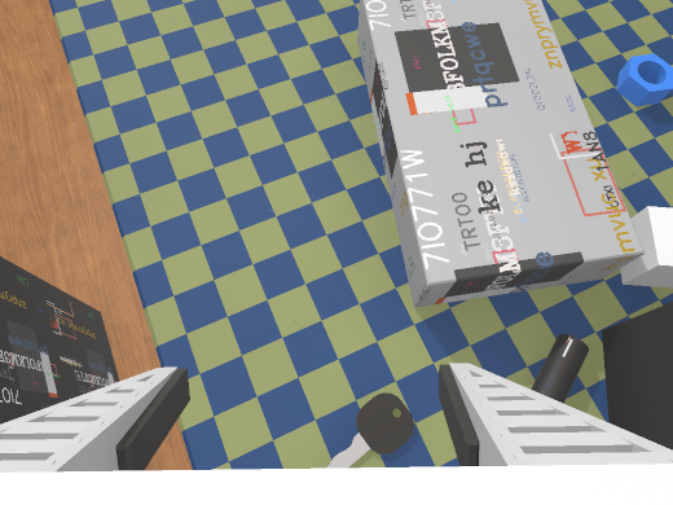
Estimate how far from the lens the block near (672, 247) is.
It's roughly 214 mm from the lens.
Estimate how far from the lens the box near (487, 143) is.
It's roughly 222 mm from the lens.
Estimate how far from the lens the nut near (650, 73) is.
It's roughly 279 mm from the lens.
Estimate how far from the lens the battery near (561, 368) is.
It's roughly 210 mm from the lens.
Estimate how far from the lens point (4, 163) is.
It's roughly 1227 mm from the lens.
Estimate how far from the lens the key near (377, 430) is.
It's roughly 211 mm from the lens.
depth from camera for point (223, 73)
Roughly 282 mm from the viewpoint.
